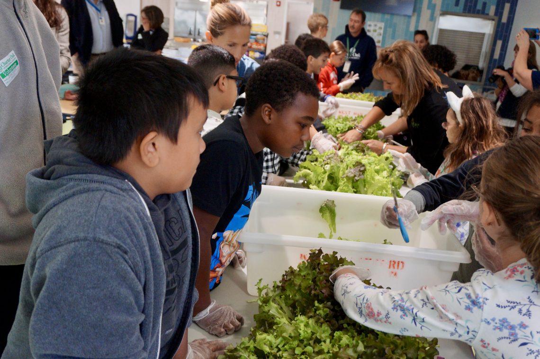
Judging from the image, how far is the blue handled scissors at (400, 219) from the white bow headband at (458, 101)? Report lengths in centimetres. 67.7 cm
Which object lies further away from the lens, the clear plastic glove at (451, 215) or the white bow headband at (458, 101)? The white bow headband
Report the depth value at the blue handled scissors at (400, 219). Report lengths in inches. 53.7 in
